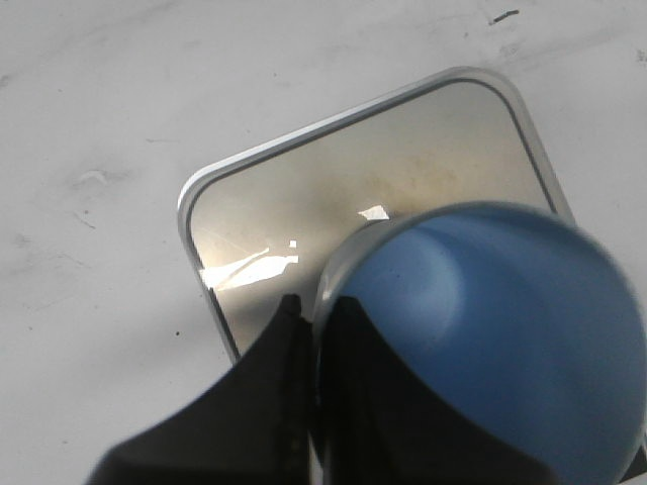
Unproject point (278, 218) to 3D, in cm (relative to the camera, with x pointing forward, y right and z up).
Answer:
(18.9, -1.7, 0.1)

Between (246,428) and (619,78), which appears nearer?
(246,428)

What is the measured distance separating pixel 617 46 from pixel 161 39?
8.31 inches

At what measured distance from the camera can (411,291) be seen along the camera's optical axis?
189mm

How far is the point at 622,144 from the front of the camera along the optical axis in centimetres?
23.0

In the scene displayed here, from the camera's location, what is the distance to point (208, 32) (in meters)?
0.231

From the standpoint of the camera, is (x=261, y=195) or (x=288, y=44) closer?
(x=261, y=195)

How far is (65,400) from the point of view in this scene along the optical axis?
224 mm

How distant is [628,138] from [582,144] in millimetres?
21

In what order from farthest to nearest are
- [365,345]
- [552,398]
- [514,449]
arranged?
[552,398] → [365,345] → [514,449]

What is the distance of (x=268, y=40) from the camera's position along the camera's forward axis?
230mm

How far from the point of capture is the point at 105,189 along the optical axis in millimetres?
228

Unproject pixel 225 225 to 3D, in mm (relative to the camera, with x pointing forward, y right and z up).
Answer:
(189, -38, -2)

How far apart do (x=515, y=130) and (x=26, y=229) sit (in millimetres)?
215

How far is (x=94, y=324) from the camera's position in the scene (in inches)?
8.88

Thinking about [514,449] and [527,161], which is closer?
[514,449]

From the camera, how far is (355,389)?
82 millimetres

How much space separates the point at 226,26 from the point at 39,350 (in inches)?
6.68

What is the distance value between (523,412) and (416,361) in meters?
0.043

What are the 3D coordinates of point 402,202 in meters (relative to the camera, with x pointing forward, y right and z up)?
(0.190, 0.030, 0.007)

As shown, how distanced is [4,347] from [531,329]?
221mm

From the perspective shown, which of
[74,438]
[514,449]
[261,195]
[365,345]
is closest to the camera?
[514,449]

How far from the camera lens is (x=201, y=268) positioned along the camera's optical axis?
0.189 m
